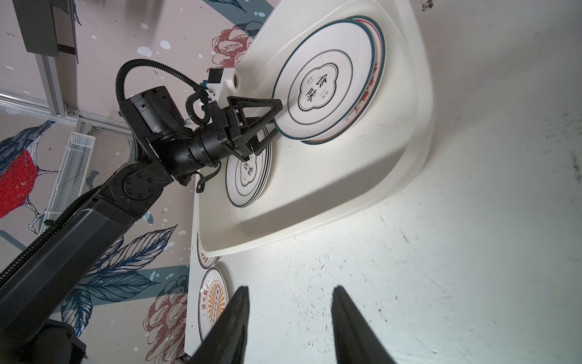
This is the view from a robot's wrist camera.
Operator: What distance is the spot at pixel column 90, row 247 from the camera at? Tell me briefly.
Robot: About 25.4 centimetres.
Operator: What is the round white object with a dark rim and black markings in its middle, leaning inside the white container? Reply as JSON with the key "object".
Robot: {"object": "plate"}
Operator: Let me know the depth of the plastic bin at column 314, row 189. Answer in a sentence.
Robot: The camera is 32.0 centimetres from the plastic bin at column 314, row 189.
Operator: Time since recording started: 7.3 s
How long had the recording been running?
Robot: 7.3 s
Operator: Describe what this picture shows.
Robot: A black robot arm reaches over a white bin holding plates on a pale surface, with a floral-patterned backdrop behind it and the dark tips of another gripper at the bottom edge.
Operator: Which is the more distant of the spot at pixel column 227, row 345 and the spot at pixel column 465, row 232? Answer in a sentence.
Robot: The spot at pixel column 465, row 232 is further.
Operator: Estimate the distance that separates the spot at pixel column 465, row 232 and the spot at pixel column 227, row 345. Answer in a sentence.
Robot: My estimate is 21.1 centimetres.
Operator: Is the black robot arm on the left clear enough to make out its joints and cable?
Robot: Yes, the arm is clear enough that its joints and cable are easy to see.
